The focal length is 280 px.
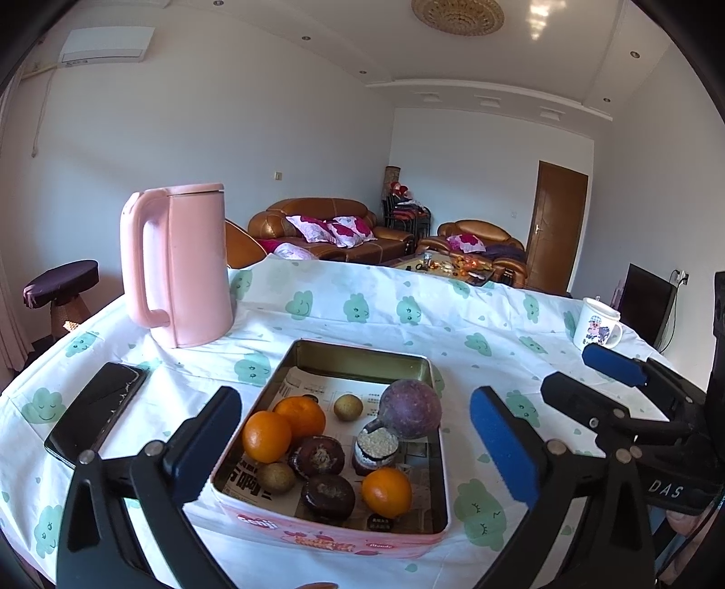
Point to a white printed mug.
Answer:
[596, 323]

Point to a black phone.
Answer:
(98, 410)

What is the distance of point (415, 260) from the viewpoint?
2.282 metres

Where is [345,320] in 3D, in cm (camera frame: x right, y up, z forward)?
(-1.6, -1.6, 45.3)

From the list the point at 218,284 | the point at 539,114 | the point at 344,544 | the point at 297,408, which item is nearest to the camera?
the point at 344,544

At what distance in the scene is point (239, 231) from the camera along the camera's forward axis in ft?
4.138

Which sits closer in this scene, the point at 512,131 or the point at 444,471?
the point at 444,471

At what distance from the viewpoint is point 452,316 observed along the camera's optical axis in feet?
1.601

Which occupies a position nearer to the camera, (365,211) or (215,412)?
(215,412)

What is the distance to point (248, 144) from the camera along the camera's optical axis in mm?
2236

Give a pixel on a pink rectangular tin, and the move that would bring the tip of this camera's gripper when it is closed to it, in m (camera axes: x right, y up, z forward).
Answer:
[335, 539], offset (-0.011, -0.099, -0.011)

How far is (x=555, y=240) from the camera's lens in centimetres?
339.5

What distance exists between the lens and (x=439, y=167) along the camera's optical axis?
13.231 ft

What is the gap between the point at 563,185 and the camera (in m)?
3.067

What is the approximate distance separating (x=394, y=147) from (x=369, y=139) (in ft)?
2.485

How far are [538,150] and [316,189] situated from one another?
3.498m

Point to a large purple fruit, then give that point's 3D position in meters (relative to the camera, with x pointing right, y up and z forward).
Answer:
(410, 409), at (0.040, -0.070, 0.184)

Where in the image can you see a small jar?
(376, 449)

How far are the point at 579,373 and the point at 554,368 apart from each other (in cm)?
5.9

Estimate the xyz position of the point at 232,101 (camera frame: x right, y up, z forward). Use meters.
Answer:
(-1.146, 1.961, 1.860)

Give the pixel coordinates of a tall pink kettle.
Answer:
(179, 267)

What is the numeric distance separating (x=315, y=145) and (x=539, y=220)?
3456 mm

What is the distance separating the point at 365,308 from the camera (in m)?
0.478
